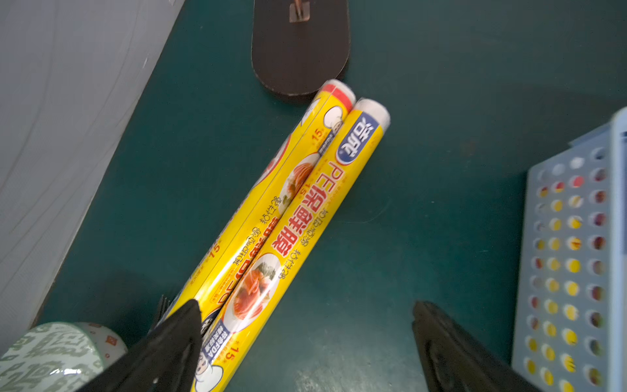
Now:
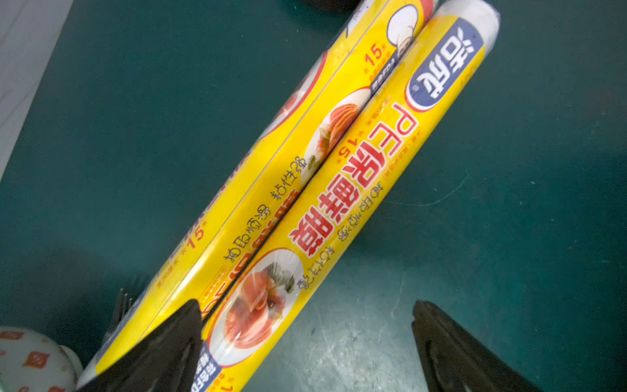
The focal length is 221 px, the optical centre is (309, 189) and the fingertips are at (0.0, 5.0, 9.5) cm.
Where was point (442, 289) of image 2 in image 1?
[381, 279]
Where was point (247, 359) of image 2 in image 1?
[248, 327]
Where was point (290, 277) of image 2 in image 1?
[272, 270]
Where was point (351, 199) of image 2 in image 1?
[307, 219]
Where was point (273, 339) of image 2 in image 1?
[264, 313]
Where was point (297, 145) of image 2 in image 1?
[275, 189]
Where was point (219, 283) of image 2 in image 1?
[229, 280]
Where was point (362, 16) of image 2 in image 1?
[309, 114]
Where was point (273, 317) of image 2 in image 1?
[263, 297]
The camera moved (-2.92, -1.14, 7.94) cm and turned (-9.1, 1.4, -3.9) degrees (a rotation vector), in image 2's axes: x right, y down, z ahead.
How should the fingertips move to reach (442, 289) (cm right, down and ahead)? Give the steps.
Match in image 1: (381, 279)
Lens distortion: small
Corrected for the turn = (381, 279) rotated by (9.1, -1.4, 3.9) degrees = (367, 244)
Parallax in x = 367 - 442 = -75 px
Pixels from centre = 367 - 309 = 58 px
Depth = (focal length * move right - pixels from centre * move ahead) / parallax = (221 * (-2.92) - 58 * 7.94) / (-75) = (-645.32 - 460.52) / (-75) = -1105.84 / (-75) = 14.7 cm
Right of the camera ≈ 8.8 cm
Down from the camera ≈ 6.3 cm
Offset = (right, down, depth) - fingertips = (8.8, 6.3, 14.7) - (0.0, 5.0, 9.5) = (8.8, 1.3, 5.2) cm
Would closing now pinch that exact spot? no
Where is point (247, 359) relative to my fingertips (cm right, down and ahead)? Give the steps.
Match in image 1: (248, 327)
Lens distortion: small
Corrected for the turn = (248, 327) rotated by (9.1, -1.4, 3.9) degrees = (240, 279)
Parallax in y = 279 - 359 = -80 px
Pixels from centre = 279 - 189 = 90 px
Depth = (focal length * move down - pixels from centre * move ahead) / parallax = (221 * (-1.14) - 90 * 7.94) / (-80) = (-251.94 - 714.6) / (-80) = -966.54 / (-80) = 12.1 cm
Right of the camera ≈ -3.4 cm
Down from the camera ≈ 8.8 cm
Offset = (right, down, depth) - fingertips = (-3.4, 8.8, 12.1) - (0.0, 5.0, 9.5) = (-3.4, 3.8, 2.6) cm
Would closing now pinch that exact spot? no
